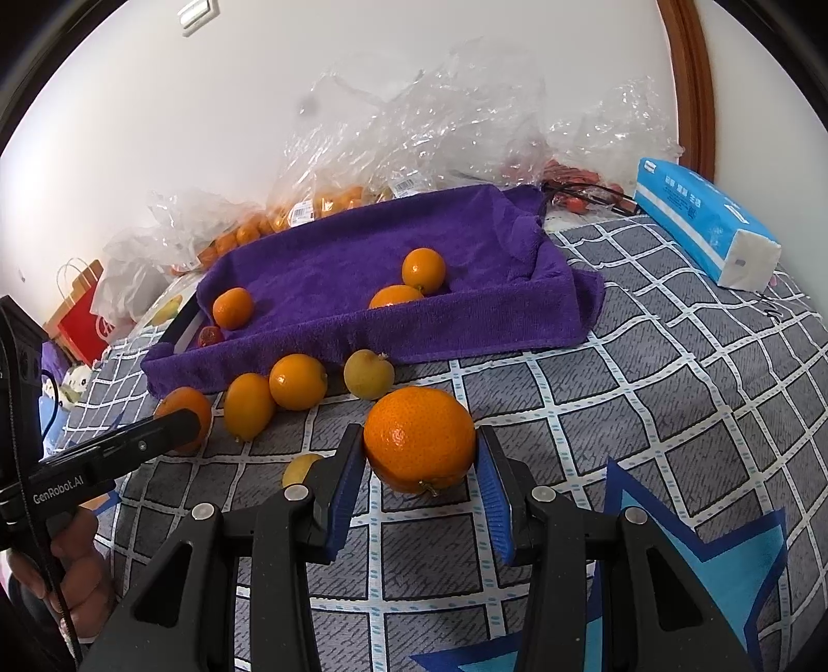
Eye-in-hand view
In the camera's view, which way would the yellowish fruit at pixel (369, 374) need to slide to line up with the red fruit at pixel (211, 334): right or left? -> left
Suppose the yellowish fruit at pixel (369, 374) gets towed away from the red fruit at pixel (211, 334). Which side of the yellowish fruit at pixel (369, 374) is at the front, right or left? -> right
